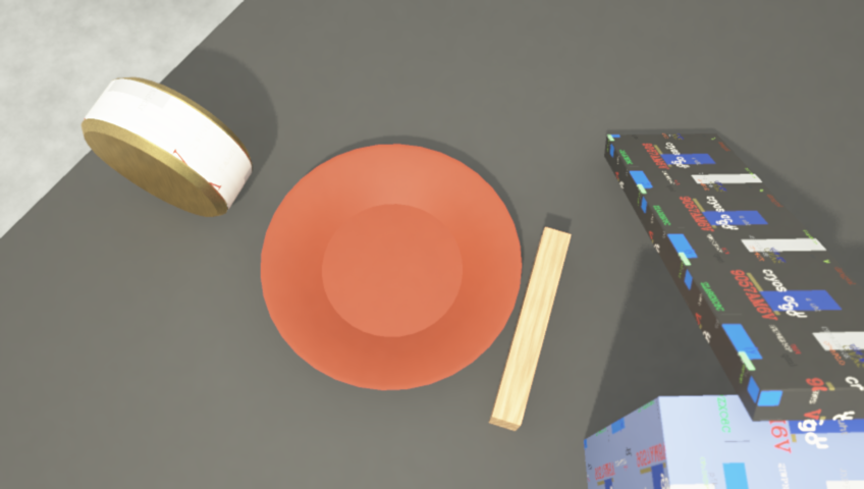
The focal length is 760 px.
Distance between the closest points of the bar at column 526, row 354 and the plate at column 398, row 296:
0.4 centimeters
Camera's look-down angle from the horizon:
69°
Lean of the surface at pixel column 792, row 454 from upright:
90°
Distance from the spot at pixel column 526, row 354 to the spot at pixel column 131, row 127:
22.4 centimeters
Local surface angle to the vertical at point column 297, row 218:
65°
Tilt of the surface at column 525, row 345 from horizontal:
0°
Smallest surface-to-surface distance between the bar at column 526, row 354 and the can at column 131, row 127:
16.2 centimeters
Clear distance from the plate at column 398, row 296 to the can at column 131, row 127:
2.2 centimeters
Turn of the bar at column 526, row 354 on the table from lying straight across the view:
73°
